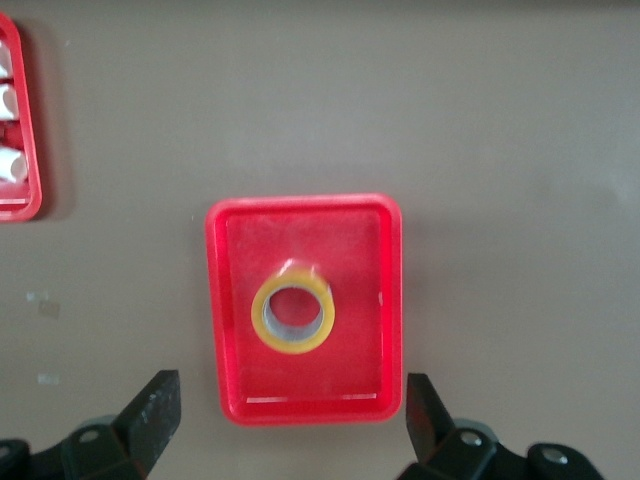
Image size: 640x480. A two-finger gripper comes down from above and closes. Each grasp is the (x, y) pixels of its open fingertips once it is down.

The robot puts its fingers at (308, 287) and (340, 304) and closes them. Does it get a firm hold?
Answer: No

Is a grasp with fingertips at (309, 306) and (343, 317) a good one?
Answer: Yes

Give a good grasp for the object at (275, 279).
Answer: [[311, 309], [340, 315]]

